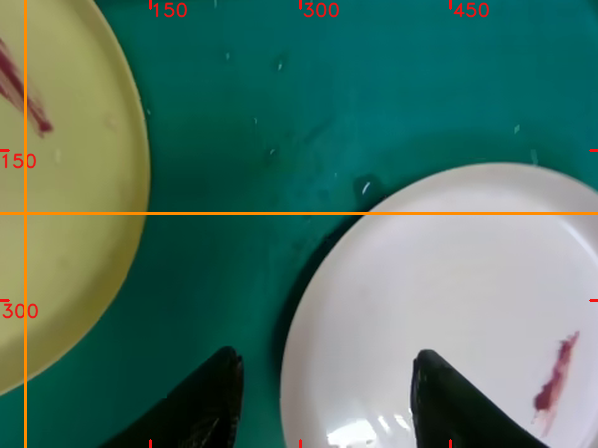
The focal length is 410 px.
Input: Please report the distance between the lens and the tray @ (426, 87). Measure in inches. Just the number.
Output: 7.3
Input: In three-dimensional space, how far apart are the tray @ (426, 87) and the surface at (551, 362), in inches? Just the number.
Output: 6.0
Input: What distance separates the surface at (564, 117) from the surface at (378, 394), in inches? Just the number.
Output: 6.5
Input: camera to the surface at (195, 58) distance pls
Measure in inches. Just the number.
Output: 6.9
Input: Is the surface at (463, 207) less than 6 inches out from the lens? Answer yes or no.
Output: No
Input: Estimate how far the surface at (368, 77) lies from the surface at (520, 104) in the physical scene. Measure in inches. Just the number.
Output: 3.0
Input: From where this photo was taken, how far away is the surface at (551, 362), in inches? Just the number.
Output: 7.8
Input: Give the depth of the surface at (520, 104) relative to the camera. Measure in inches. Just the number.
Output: 7.5
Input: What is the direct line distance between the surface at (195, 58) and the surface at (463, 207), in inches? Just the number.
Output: 5.4
